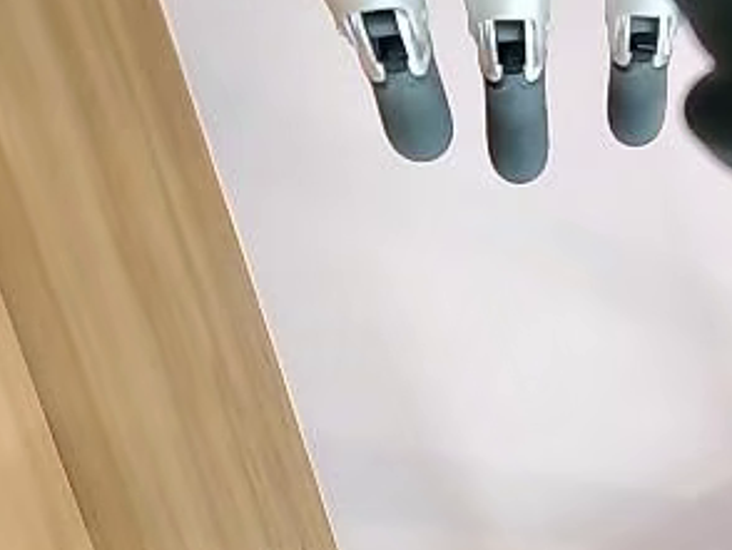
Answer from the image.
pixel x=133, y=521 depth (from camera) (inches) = 11
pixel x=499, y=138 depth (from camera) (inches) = 7
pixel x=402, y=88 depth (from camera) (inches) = 6
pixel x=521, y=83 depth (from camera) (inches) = 6
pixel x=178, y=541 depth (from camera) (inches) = 11
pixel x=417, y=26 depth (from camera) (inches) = 6
